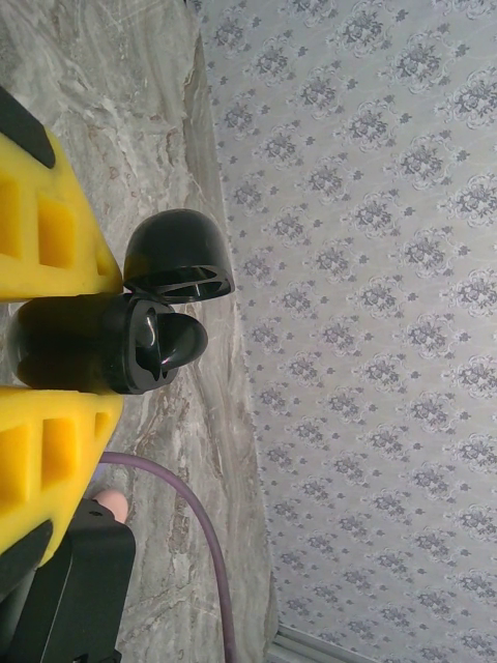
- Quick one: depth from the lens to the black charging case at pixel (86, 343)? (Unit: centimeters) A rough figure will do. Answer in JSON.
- {"estimate_cm": 7}
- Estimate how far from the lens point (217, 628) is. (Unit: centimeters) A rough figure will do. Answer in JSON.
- {"estimate_cm": 64}
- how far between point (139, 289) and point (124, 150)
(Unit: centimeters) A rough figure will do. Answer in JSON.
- {"estimate_cm": 45}
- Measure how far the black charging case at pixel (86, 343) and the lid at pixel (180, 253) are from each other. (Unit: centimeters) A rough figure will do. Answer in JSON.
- {"estimate_cm": 2}
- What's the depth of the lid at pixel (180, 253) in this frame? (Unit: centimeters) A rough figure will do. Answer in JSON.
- {"estimate_cm": 8}
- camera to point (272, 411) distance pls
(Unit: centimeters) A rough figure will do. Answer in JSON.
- {"estimate_cm": 74}
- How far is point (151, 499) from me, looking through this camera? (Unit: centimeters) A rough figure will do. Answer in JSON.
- {"estimate_cm": 51}
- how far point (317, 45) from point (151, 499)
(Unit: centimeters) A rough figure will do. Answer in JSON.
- {"estimate_cm": 64}
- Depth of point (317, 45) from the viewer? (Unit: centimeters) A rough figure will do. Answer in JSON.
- {"estimate_cm": 55}
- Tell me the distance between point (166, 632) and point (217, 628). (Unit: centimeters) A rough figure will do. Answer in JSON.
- {"estimate_cm": 14}
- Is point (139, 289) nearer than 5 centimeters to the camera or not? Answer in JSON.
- {"estimate": false}
